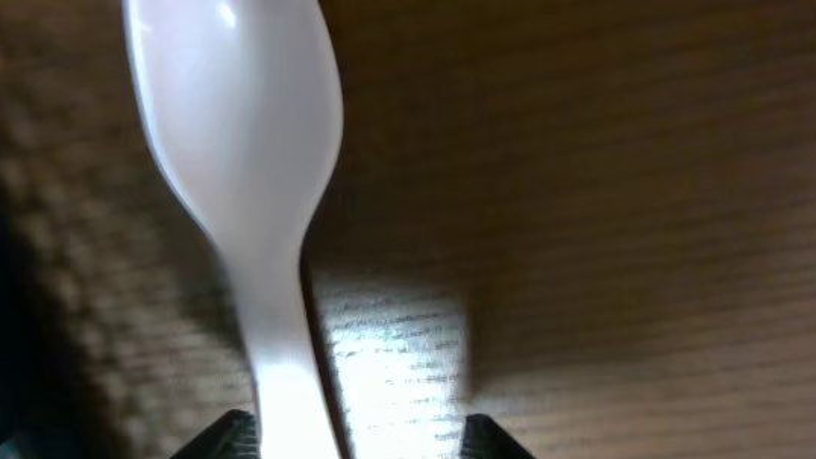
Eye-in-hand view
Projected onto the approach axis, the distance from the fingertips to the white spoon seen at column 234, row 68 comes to 0.7 in.
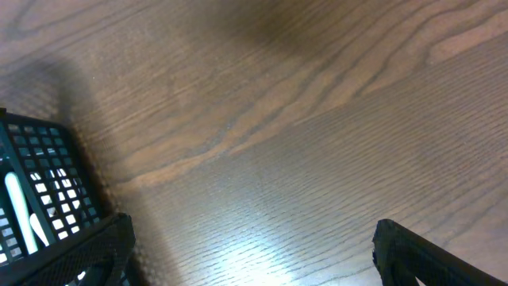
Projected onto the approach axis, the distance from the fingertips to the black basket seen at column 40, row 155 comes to 5.6 in.
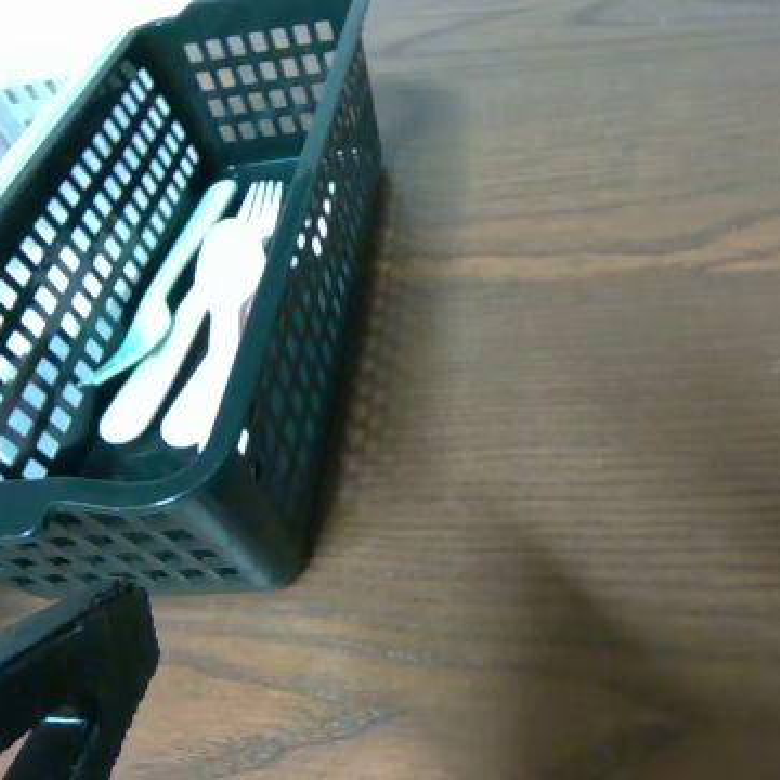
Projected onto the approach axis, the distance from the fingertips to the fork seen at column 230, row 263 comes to 9.8 in.
